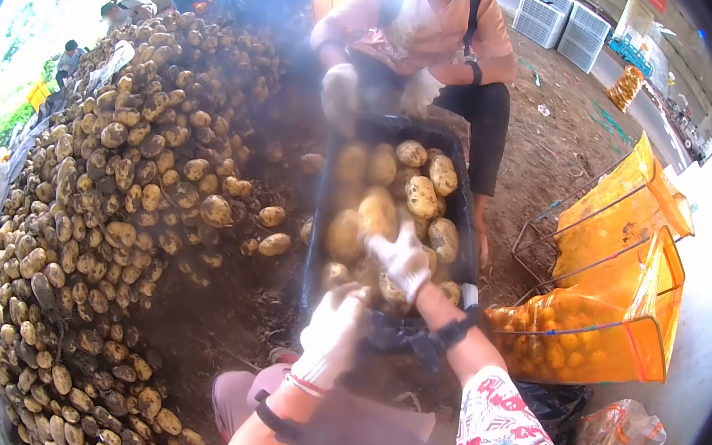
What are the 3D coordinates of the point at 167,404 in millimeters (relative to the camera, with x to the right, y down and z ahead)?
(-582, 564, 528)

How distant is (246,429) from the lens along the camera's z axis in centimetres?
24.0

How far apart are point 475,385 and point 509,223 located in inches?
27.85

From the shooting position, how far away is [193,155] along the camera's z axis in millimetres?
728

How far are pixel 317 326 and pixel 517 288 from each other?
0.840m

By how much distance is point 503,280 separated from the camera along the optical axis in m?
0.830

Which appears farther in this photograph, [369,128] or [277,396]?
[369,128]

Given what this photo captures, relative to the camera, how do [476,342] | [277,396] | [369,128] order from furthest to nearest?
[369,128]
[476,342]
[277,396]

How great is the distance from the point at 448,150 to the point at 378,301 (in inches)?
18.78

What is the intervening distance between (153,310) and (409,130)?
3.137 ft

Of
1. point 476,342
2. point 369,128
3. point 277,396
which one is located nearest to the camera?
point 277,396

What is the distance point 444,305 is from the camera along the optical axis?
382 millimetres

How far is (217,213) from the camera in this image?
68.2 cm

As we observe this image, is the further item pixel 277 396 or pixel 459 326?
pixel 459 326

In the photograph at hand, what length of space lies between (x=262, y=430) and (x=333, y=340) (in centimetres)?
15.3

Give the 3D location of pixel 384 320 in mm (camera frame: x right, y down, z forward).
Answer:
(56, 186, 484)

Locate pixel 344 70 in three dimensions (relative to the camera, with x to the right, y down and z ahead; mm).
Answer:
(-20, -318, 496)

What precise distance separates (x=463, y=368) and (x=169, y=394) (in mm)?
825

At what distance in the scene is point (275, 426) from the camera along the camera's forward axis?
0.242 meters

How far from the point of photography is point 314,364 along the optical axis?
28.6 cm

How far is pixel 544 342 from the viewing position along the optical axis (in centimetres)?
49.0

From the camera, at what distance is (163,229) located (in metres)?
0.677
